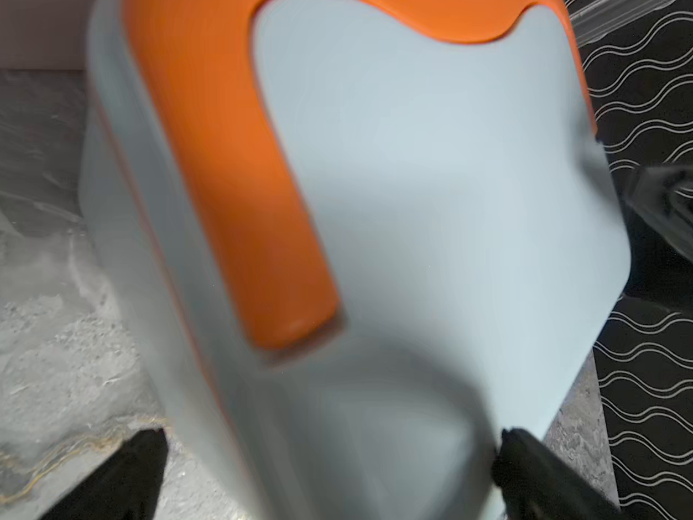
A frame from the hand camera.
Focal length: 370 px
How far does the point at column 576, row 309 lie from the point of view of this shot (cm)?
14.9 cm
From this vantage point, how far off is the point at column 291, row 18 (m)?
0.074 m
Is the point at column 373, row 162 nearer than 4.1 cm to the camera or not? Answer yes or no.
No
